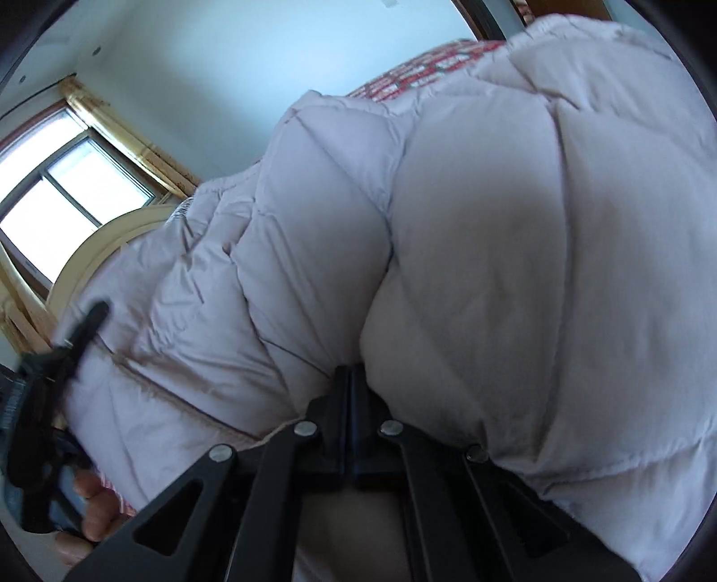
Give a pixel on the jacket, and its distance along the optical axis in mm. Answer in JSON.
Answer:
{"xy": [515, 224], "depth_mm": 87}

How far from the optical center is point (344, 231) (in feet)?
0.432

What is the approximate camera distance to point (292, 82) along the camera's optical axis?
4.902 feet

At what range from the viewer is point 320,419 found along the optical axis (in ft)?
0.274

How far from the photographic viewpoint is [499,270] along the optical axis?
3.54 inches

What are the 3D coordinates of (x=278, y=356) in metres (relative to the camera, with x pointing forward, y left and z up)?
(0.121, 0.033, -0.024)

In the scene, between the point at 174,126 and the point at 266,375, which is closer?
the point at 266,375

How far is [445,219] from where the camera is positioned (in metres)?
0.108

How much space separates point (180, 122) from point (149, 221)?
1053 millimetres

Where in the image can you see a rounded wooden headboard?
[89, 250]

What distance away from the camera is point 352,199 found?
0.136m

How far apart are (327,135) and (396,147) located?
1.62 inches

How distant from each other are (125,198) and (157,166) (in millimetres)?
353

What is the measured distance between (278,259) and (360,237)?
4.2 centimetres

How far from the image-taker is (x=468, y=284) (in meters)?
0.097

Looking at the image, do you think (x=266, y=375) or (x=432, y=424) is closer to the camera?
(x=432, y=424)

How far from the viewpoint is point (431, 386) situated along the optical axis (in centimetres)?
9.2

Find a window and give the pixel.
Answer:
(58, 197)

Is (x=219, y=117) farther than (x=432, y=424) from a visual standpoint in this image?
Yes

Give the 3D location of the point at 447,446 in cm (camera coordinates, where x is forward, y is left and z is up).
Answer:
(7.0, -2.9, -4.2)
